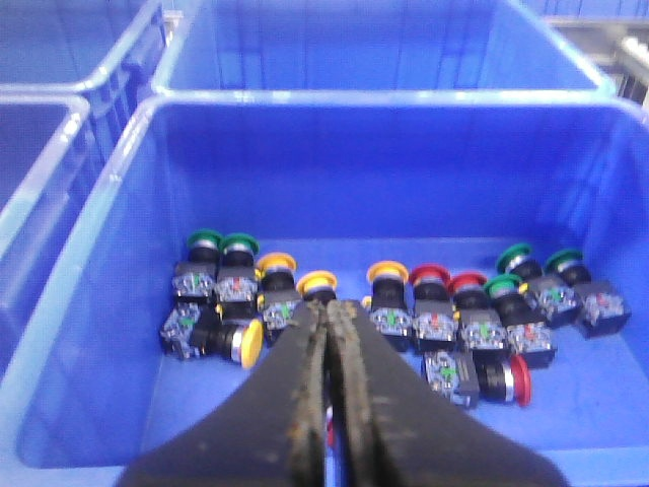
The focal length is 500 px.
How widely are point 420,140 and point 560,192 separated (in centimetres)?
15.7

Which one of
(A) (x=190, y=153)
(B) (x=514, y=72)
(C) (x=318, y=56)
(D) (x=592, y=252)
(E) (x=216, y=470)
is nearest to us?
(E) (x=216, y=470)

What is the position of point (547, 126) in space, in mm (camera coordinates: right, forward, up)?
(194, 441, 85)

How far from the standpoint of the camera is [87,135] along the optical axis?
1.348ft

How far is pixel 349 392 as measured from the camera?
0.260 ft

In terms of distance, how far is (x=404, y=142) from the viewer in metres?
0.440

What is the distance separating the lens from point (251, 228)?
49.3 centimetres

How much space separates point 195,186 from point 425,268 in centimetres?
22.1

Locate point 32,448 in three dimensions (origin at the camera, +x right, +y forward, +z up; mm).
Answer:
(-123, 212, -95)

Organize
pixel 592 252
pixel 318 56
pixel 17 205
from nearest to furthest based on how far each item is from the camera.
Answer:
pixel 17 205 → pixel 592 252 → pixel 318 56

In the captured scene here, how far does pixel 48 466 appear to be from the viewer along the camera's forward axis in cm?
22.4

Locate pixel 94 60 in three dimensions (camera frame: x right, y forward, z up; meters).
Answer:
(-0.306, 0.670, 0.216)

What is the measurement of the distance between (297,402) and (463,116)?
395 millimetres

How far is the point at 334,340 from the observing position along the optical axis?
10.2cm

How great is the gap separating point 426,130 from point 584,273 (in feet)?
0.626

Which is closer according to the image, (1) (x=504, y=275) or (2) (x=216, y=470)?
(2) (x=216, y=470)

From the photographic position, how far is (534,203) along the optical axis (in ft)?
1.622

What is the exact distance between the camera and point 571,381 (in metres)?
0.407

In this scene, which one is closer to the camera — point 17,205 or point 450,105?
point 17,205

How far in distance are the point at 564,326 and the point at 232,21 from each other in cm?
52.2

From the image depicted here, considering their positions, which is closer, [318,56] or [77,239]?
[77,239]

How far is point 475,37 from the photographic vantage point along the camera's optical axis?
68.2 centimetres

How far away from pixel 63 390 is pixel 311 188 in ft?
0.902
